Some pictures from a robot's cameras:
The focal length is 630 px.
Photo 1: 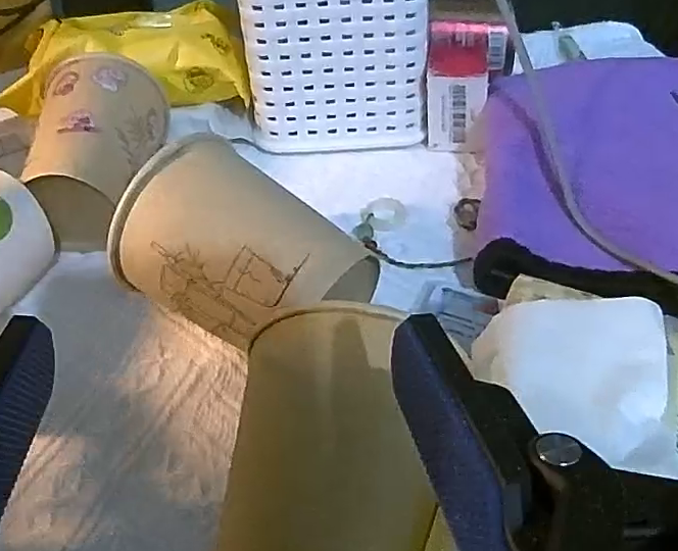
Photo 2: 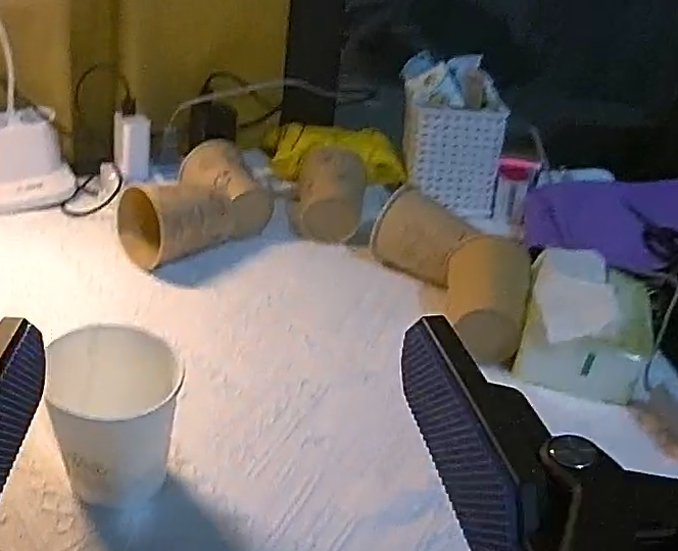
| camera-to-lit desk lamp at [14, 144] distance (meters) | 0.55 |
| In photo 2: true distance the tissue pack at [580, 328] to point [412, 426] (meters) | 0.13 |
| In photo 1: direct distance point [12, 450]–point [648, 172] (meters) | 0.27 |
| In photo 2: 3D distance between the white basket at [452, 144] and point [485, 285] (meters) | 0.22 |
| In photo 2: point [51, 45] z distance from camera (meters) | 0.54 |
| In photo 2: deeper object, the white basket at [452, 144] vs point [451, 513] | white basket at [452, 144] |
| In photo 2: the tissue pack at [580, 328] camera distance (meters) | 0.39 |
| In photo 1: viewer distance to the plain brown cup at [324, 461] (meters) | 0.15 |
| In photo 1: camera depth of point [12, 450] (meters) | 0.09 |
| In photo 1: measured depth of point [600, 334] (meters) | 0.17 |
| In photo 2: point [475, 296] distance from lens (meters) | 0.43 |
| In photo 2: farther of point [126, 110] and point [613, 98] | point [613, 98] |
